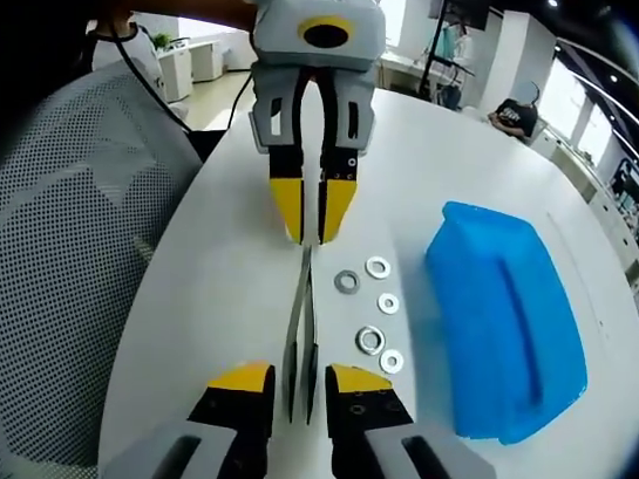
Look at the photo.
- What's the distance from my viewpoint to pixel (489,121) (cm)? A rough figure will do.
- 160 cm
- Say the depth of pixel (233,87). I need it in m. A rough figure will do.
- 2.83 m
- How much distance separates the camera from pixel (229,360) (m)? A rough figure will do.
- 0.13 m
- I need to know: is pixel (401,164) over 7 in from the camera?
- yes
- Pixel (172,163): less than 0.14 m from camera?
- no
